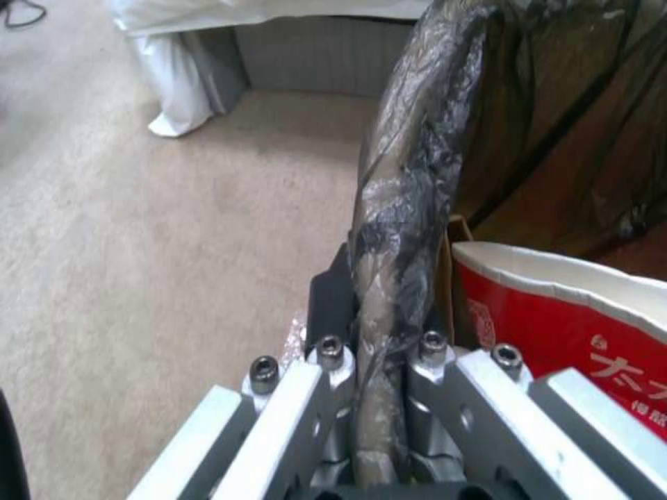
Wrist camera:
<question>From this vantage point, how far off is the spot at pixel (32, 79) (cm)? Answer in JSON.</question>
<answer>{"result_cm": 103.5}</answer>
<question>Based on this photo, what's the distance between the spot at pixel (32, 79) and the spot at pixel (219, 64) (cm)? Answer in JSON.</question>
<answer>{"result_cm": 70.1}</answer>
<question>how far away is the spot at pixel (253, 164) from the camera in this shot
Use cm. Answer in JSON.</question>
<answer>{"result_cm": 76.7}</answer>
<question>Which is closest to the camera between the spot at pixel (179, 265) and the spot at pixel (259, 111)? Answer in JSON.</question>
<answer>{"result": "spot at pixel (179, 265)"}</answer>
